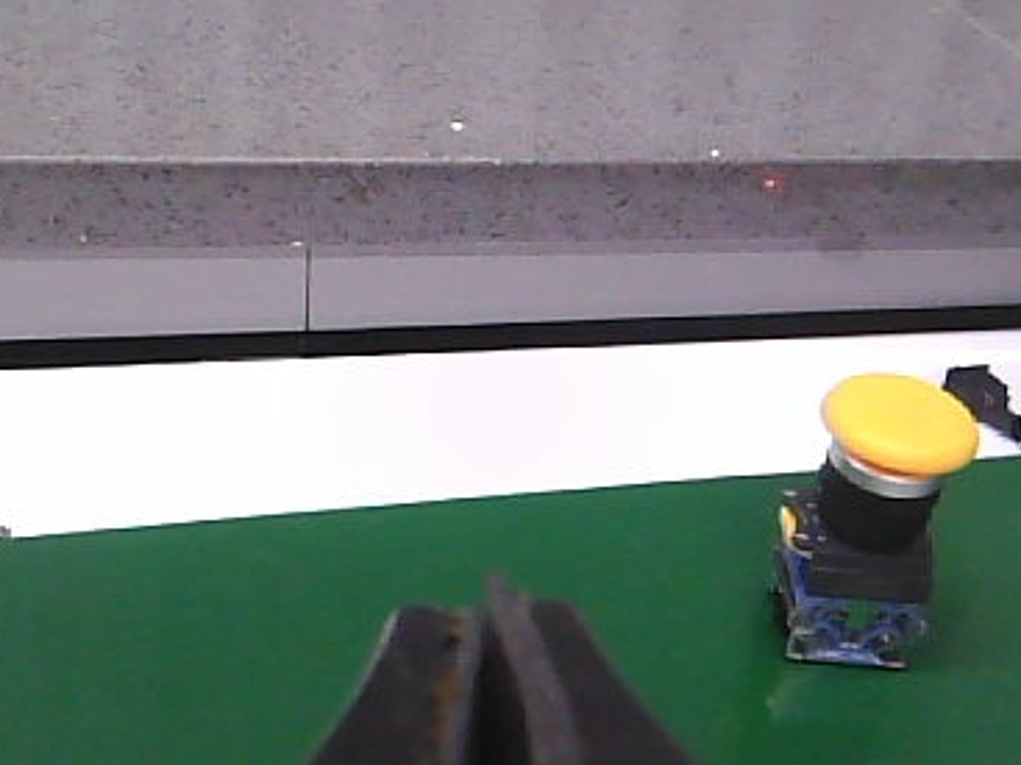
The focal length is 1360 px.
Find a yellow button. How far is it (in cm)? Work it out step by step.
Location: (902, 427)
Opposite edges: (825, 405), (979, 444)
Size in the image = √((979 - 825)² + (444 - 405)²) = 159 px
Actual size ≈ 3.7 cm
Distance = focal length · actual size / size in the image = 1360 · 3.7 / 159 = 31.6 cm
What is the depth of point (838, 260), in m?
0.63
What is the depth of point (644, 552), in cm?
39.8
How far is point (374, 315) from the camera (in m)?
0.60
